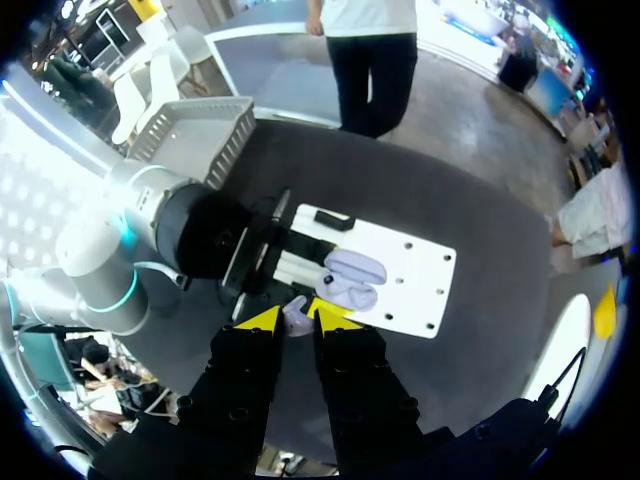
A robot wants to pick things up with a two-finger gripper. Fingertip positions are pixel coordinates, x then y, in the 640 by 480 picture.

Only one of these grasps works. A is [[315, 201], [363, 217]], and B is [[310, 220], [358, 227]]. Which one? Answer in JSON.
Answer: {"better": "B", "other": "slips"}

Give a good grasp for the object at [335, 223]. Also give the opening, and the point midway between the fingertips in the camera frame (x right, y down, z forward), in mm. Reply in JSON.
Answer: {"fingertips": [[330, 236], [337, 213]], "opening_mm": 40, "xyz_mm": [43, -15, 344]}

